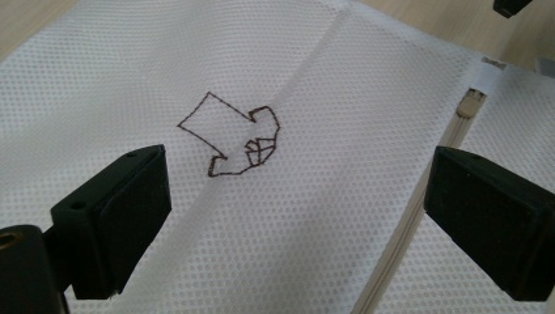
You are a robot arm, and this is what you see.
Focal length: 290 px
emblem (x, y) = (x=233, y=140)
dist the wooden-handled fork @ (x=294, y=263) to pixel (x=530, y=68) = not visible
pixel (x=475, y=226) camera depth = 7.5 centimeters
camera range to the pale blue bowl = not visible
